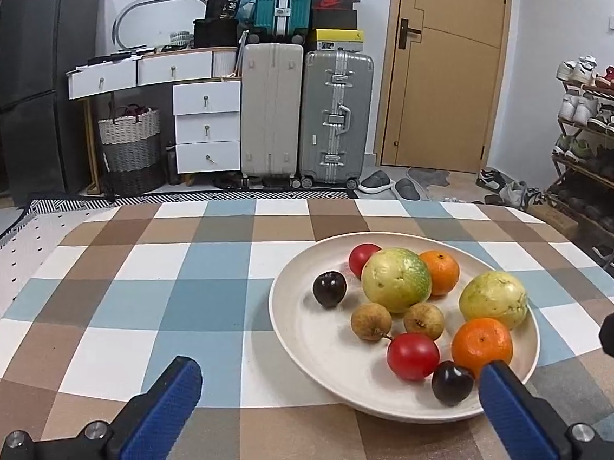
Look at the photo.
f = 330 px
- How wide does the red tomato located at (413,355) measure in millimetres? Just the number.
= 31
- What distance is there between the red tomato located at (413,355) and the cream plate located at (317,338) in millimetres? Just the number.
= 70
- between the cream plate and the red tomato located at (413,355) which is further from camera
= cream plate
